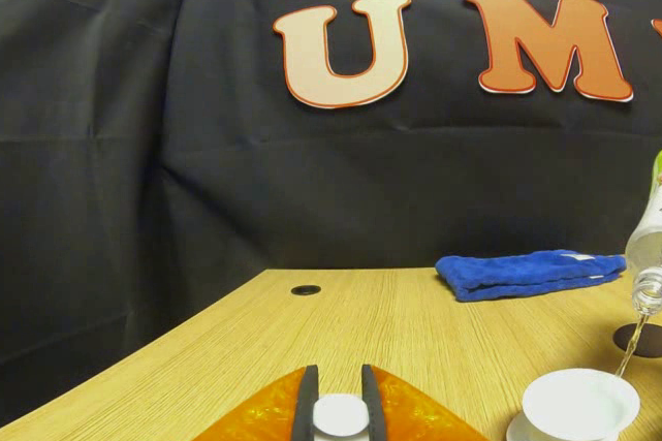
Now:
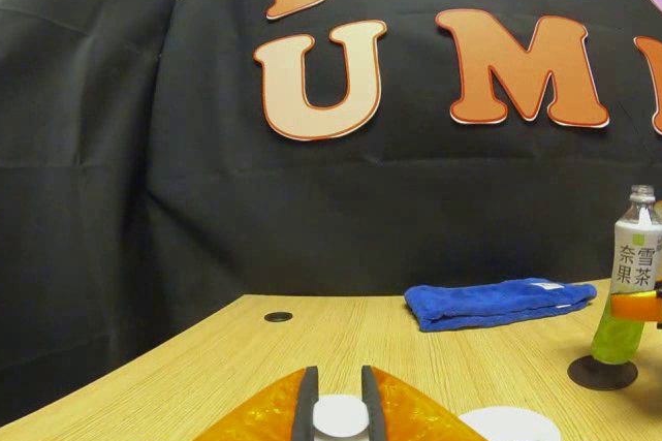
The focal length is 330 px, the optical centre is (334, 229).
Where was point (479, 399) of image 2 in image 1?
[532, 367]
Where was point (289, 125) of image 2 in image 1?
[313, 93]
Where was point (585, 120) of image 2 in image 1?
[610, 93]
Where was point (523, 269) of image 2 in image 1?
[555, 237]
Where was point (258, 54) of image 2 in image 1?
[278, 25]
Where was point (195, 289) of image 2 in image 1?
[215, 266]
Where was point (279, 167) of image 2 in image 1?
[302, 136]
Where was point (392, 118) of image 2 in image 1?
[420, 86]
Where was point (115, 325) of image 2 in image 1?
[132, 305]
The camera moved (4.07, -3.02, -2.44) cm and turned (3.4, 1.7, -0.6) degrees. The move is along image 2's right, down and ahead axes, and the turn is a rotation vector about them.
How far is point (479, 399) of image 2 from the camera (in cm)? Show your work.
Same point in image 1: (532, 367)
Lens distortion: too large to triangulate
Depth ≈ 31.2 cm
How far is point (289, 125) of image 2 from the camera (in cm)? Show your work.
Same point in image 1: (313, 93)
Lens distortion: too large to triangulate
Depth ≈ 73.3 cm
